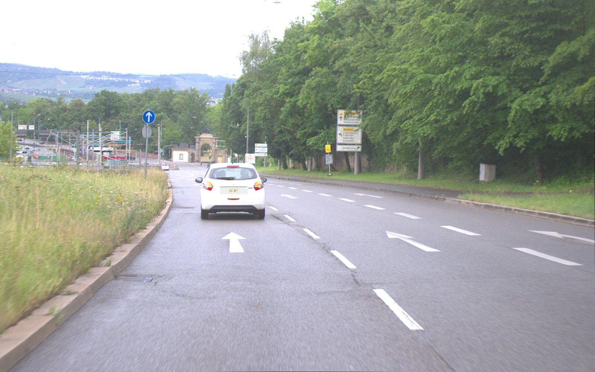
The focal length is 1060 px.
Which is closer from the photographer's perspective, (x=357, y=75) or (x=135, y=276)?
(x=135, y=276)

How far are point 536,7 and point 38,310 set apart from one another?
120 feet

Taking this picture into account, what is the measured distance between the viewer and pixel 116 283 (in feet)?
43.9

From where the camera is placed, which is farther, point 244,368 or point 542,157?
point 542,157

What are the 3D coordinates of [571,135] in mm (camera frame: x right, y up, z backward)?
(10167, 1688, -39078)

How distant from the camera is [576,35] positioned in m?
43.0

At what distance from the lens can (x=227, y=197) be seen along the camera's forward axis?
86.7 feet

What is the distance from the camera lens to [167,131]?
47374 mm

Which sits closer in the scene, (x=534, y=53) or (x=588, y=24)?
(x=534, y=53)

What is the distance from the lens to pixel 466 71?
41.8m

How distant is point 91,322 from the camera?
10180mm

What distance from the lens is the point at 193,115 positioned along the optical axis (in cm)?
4742

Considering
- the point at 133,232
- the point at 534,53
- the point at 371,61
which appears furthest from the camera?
the point at 371,61

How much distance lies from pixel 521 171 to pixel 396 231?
29.0m

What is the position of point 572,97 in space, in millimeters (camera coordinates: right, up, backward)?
(10216, 3096, -39177)

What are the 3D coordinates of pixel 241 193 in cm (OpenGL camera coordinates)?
(-134, -28, -2637)

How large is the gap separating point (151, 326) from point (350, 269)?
5791 millimetres

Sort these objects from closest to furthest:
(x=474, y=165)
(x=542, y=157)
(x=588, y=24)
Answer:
(x=542, y=157)
(x=588, y=24)
(x=474, y=165)

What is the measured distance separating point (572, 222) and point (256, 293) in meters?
15.4

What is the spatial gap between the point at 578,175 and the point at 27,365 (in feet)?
126

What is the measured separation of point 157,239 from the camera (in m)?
19.8

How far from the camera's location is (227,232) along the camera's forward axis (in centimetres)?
2308

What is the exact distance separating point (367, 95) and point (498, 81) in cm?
3703
